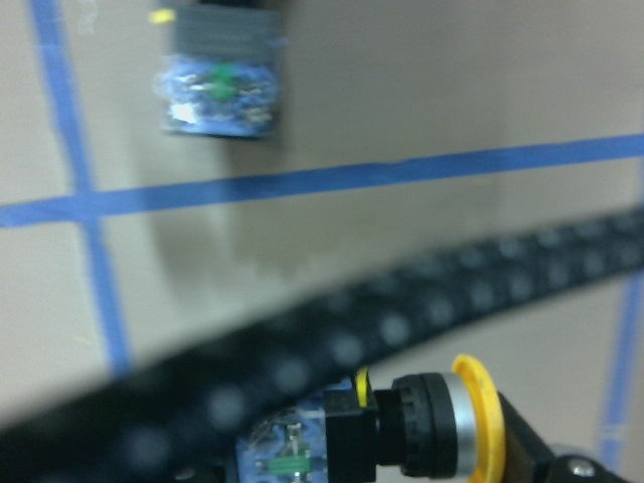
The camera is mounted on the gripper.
[request] What's the range from the camera to pixel x=6, y=186? Give it in cm.
[reply] 18.0 cm
[request] What is the distance between the camera and pixel x=283, y=349? Give it in cm.
[reply] 13.1 cm
[request] How far into the scene is pixel x=8, y=397, counting from the camera? Give it in cm.
[reply] 20.7 cm
[request] How far from the camera would you say pixel x=548, y=418 is? Give it in cm.
[reply] 24.3 cm
